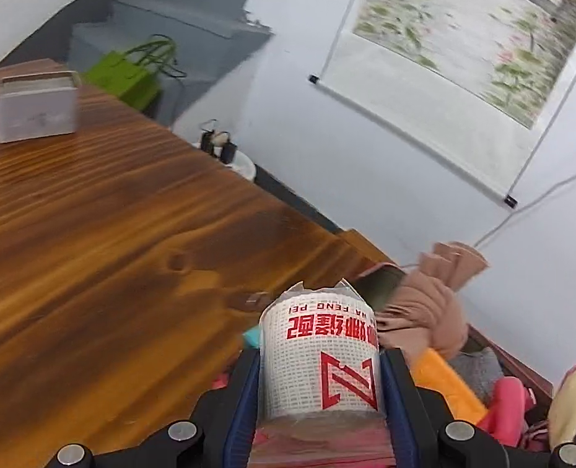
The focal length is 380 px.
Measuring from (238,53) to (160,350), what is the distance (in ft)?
4.262

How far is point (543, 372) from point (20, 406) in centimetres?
140.7

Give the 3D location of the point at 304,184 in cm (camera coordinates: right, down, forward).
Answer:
(6.1, -18.8, 143.3)

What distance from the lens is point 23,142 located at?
0.363m

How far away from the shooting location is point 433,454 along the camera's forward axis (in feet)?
0.215

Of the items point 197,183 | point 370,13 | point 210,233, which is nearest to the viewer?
point 210,233

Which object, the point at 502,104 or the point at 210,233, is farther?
the point at 502,104

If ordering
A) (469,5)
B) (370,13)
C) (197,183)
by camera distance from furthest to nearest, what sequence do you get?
(370,13) → (469,5) → (197,183)

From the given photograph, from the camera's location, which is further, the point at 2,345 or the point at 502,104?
the point at 502,104

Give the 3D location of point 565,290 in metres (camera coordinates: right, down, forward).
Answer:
(0.846, 0.162, 0.934)

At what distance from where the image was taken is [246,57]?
4.371 feet

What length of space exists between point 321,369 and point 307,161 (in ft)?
4.376

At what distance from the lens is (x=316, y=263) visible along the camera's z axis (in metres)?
0.353

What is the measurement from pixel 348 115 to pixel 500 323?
0.868 metres

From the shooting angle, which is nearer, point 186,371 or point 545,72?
point 186,371

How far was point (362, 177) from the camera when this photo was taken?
4.168 ft

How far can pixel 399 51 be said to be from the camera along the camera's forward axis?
3.452 ft

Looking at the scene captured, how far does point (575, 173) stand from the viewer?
83.2 cm

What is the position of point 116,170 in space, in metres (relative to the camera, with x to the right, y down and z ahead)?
(-0.182, -0.069, 0.373)

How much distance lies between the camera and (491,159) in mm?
982

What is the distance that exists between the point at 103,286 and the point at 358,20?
117.0cm

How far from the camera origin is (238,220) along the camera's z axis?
1.216ft

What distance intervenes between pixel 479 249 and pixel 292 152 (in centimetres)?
75.8
